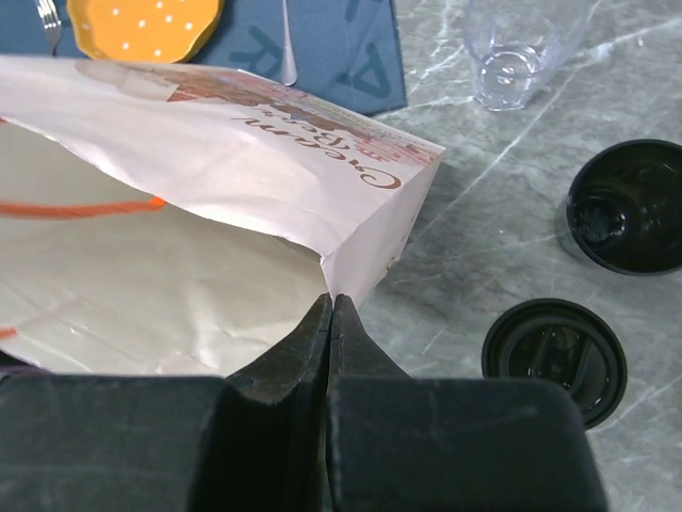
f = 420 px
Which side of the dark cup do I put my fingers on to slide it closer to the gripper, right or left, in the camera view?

Right.

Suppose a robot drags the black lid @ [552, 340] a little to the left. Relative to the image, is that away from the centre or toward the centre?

Toward the centre.

